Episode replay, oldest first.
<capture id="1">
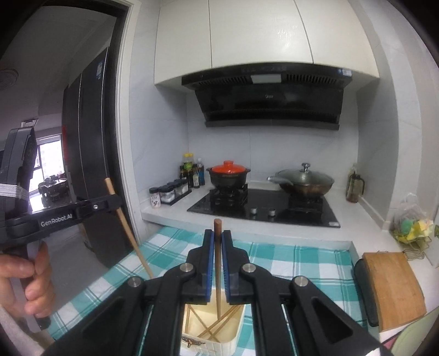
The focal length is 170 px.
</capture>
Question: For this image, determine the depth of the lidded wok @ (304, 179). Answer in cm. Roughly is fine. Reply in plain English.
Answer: Estimated at 69 cm.

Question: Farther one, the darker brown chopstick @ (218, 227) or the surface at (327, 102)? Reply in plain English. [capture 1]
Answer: The surface at (327, 102) is more distant.

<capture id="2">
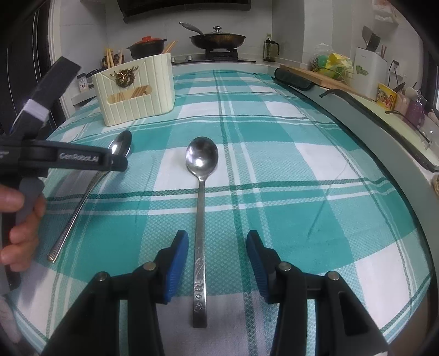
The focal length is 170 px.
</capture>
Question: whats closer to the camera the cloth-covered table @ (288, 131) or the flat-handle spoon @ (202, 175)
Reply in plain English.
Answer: I'd say the flat-handle spoon.

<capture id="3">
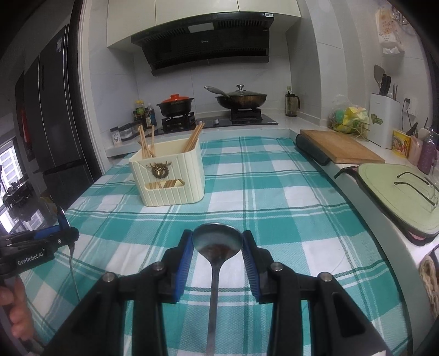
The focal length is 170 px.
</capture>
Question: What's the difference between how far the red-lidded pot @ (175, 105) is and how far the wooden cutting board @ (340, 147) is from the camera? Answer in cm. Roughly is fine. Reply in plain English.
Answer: Roughly 50 cm.

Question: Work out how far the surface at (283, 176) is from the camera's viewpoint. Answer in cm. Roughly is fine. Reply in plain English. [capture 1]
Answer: It's 76 cm away.

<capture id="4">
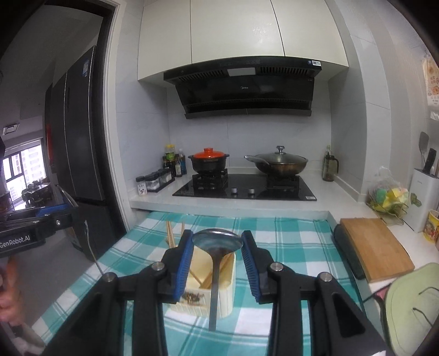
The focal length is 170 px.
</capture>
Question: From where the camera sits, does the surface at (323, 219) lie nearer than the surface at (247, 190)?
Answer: Yes

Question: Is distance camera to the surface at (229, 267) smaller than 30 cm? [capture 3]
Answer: Yes

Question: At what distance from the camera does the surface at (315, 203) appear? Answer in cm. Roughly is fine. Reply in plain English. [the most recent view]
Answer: Estimated at 67 cm.

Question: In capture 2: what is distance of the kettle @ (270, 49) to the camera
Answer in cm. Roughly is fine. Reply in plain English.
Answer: 80 cm.

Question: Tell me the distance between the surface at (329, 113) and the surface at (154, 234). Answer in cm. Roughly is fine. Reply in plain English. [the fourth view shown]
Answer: roughly 130 cm

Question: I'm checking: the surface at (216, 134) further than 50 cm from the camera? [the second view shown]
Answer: No

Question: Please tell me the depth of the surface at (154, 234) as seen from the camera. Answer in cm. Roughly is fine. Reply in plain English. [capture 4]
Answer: Maybe 64 cm.

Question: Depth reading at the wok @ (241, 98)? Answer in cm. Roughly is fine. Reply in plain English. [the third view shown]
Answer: Approximately 80 cm.

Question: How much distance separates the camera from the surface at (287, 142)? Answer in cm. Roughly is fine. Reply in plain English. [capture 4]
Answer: About 107 cm from the camera.

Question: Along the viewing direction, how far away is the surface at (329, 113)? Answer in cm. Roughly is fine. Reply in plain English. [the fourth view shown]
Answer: I'd say 91 cm.

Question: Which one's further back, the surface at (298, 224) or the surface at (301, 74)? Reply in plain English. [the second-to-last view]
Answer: Probably the surface at (301, 74).

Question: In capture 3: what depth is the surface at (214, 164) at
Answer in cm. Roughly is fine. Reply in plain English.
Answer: 56 cm or so.

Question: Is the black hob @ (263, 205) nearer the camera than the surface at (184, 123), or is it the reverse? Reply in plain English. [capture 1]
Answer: The black hob @ (263, 205), it seems.

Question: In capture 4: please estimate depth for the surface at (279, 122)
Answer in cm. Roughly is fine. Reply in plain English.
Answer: I'd estimate 104 cm.

